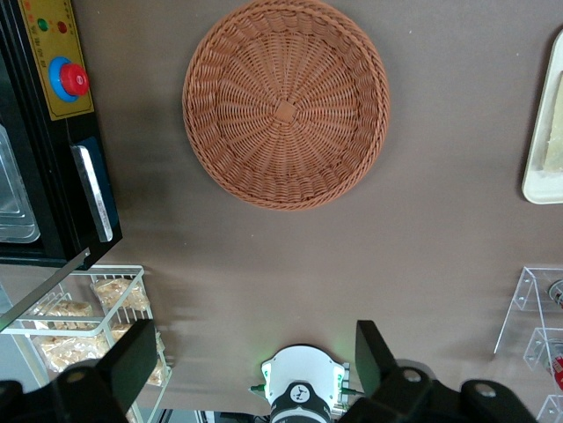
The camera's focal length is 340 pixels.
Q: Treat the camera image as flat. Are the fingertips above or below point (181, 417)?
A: Above.
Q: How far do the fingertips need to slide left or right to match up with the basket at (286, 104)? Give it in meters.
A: Right 0.018 m.
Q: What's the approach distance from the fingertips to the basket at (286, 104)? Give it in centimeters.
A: 38.2 cm.
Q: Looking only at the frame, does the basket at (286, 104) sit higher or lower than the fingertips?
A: Higher.
